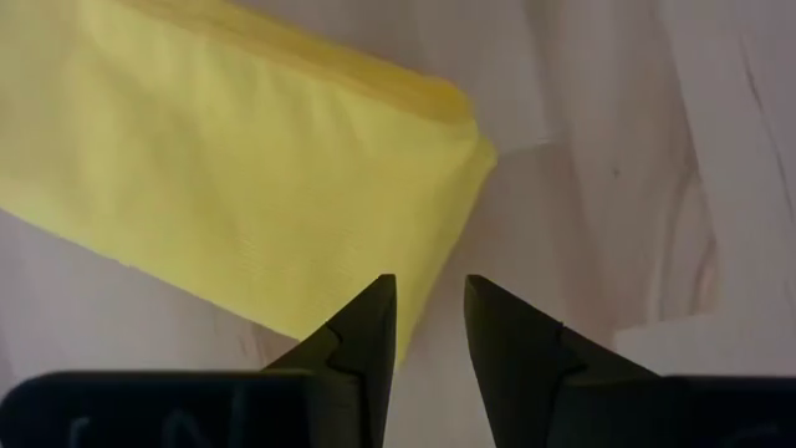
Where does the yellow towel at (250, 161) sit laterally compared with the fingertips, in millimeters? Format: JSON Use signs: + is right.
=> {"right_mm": -63}
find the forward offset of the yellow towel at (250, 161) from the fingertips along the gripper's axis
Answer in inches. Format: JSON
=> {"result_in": 1.7}
